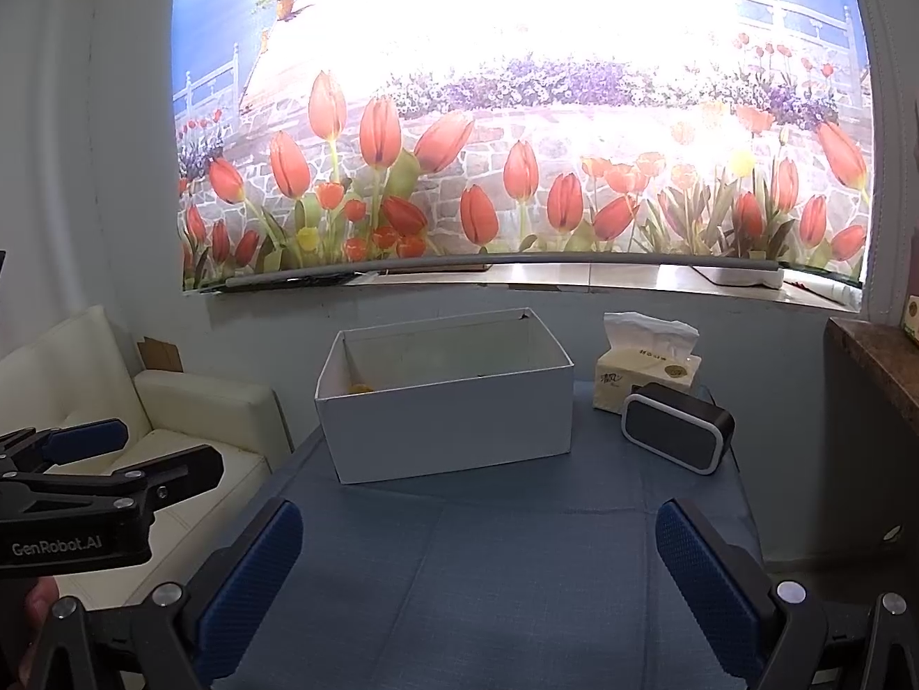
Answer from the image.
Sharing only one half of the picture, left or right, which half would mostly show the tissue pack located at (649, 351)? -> right
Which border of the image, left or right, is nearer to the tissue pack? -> right
